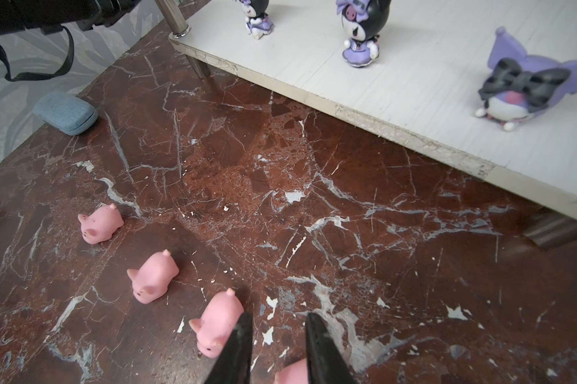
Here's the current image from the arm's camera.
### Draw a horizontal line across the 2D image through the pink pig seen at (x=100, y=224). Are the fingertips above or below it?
below

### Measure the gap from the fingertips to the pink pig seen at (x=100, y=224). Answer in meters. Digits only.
0.259

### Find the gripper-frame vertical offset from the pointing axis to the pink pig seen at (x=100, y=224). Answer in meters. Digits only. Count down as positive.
0.054

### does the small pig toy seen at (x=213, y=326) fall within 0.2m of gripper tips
yep

